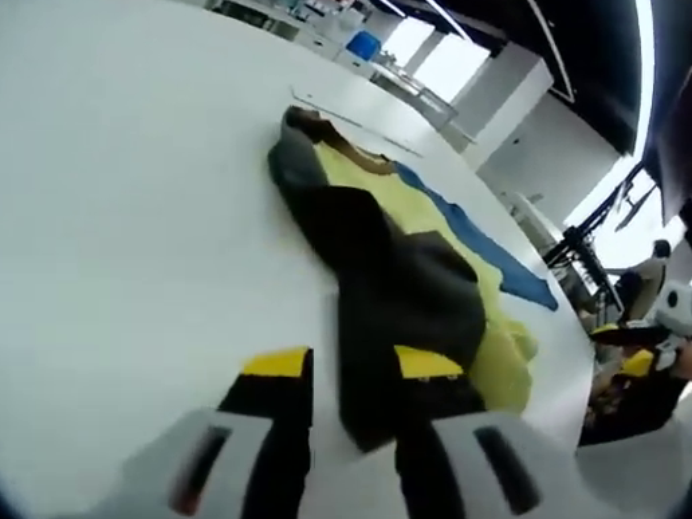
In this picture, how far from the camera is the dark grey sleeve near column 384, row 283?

About 0.163 metres.

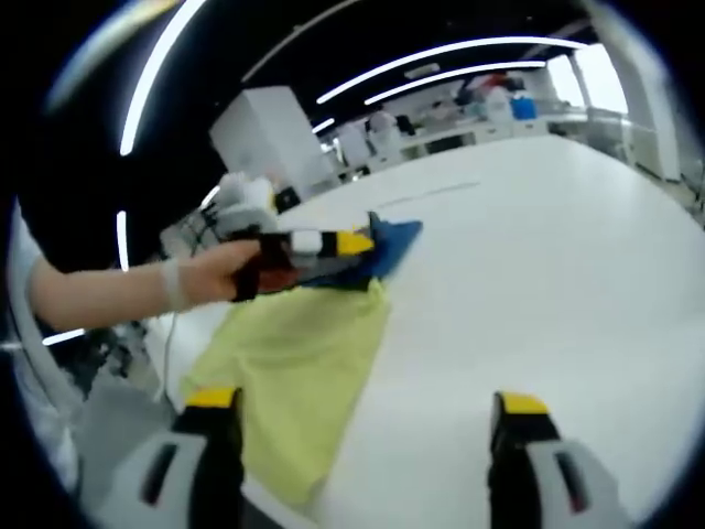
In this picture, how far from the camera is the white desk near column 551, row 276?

About 0.158 metres.

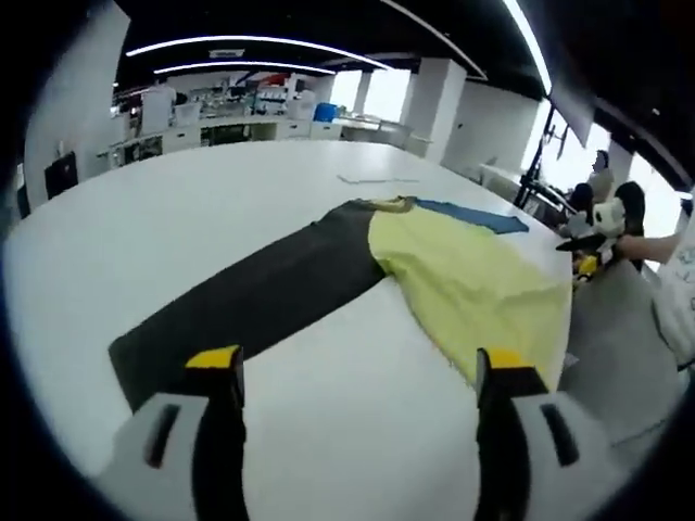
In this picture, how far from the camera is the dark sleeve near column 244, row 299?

About 0.209 metres.

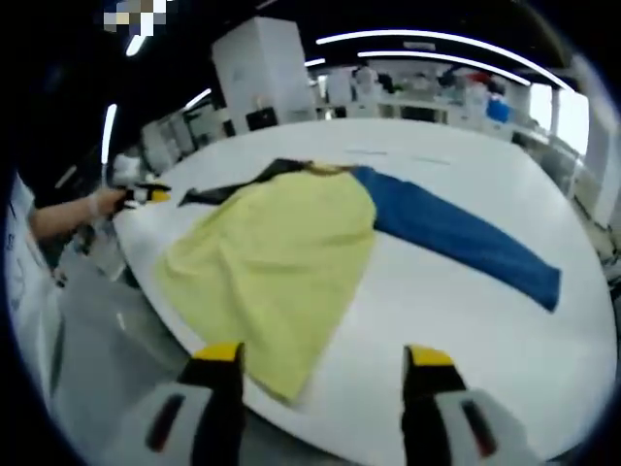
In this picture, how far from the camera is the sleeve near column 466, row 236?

About 0.228 metres.

